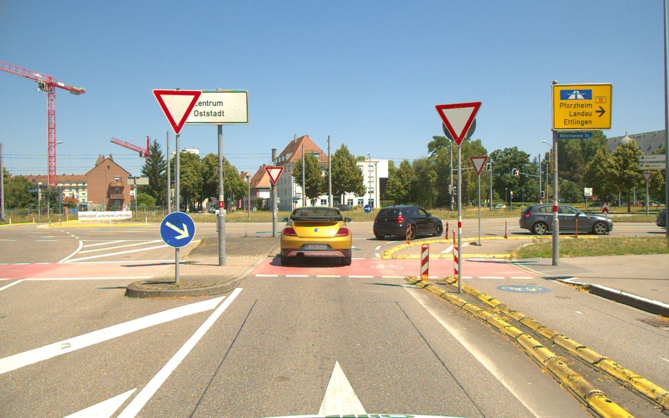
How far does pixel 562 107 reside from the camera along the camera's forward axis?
46.5ft

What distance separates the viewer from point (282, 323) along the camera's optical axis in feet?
23.8

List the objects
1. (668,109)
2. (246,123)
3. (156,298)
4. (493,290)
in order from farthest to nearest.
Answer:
(668,109) → (246,123) → (493,290) → (156,298)

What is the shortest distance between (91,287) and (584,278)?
10.0 metres

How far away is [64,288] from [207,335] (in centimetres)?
598

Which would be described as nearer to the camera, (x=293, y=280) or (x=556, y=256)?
(x=293, y=280)

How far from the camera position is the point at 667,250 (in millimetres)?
17362

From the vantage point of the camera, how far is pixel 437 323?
7.40m

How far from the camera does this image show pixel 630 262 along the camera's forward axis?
47.1 ft

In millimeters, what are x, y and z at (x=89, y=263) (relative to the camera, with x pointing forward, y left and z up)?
(16395, 7299, -1610)

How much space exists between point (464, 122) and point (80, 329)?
685cm

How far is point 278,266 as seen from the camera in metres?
13.8

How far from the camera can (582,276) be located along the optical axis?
39.5 ft

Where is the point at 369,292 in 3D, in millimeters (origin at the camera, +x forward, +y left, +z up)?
(9953, -517, -1472)

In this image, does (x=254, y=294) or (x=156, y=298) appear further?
(x=254, y=294)

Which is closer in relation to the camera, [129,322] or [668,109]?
[129,322]

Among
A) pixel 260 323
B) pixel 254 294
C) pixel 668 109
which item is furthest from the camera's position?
pixel 668 109

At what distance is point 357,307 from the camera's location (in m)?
8.49

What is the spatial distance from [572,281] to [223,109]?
881 centimetres

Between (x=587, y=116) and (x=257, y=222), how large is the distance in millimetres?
29317

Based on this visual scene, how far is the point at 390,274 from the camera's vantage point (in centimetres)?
1256

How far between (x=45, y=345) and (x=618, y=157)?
80765mm

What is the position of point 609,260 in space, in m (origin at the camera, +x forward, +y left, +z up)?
(15.29, -7.34, -1.41)
